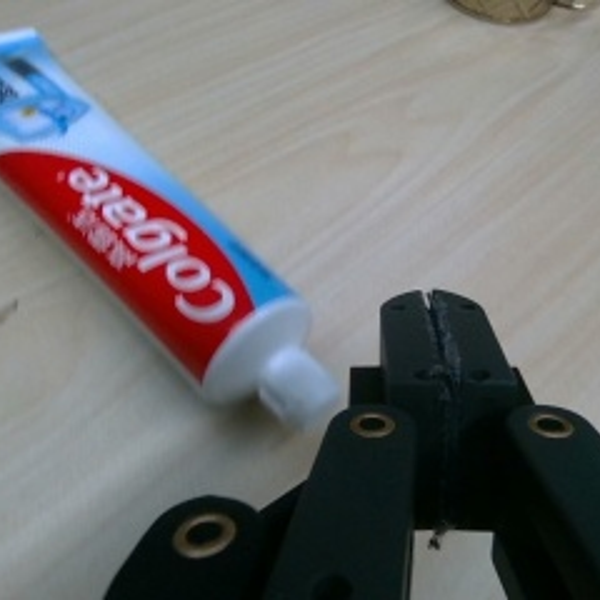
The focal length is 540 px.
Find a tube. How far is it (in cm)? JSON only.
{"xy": [118, 236], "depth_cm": 15.1}
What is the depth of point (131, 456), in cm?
15.3
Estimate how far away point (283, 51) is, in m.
0.252
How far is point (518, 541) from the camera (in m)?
0.070
